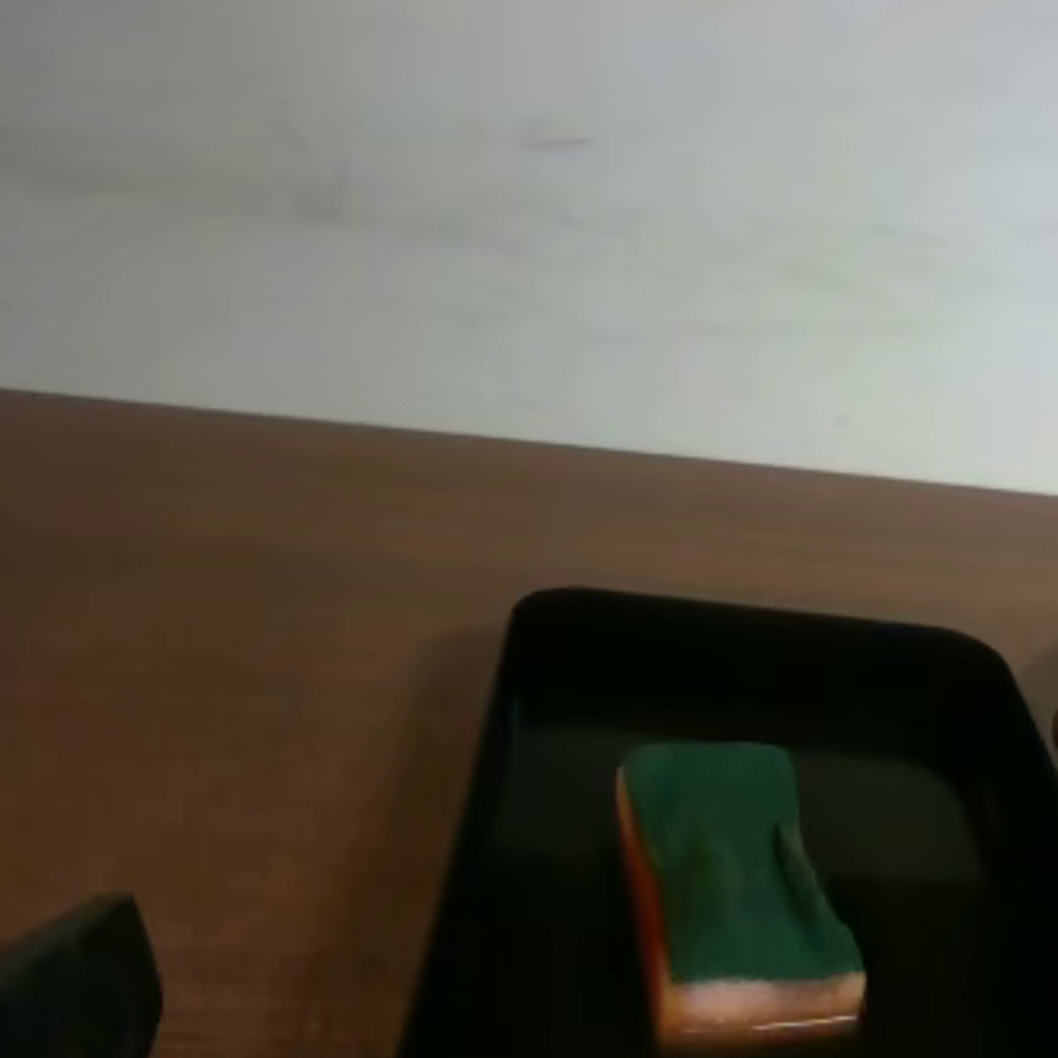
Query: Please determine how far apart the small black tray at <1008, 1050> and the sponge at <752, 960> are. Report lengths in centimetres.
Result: about 7.8 cm
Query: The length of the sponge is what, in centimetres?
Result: about 9.5 cm
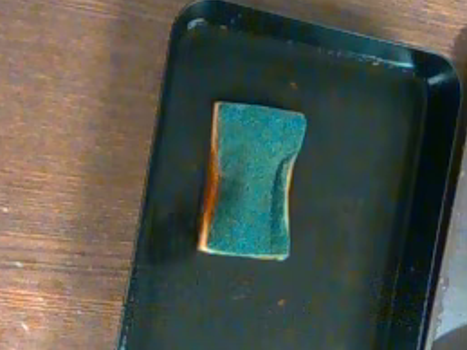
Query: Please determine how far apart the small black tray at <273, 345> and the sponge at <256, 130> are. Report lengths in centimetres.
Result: about 14.4 cm
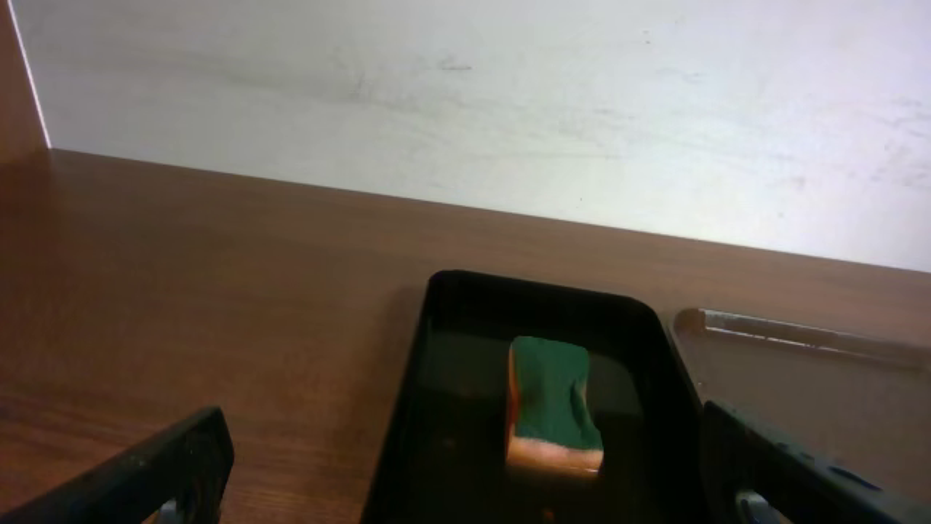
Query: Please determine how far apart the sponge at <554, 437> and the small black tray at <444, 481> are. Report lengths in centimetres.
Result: about 7.0 cm
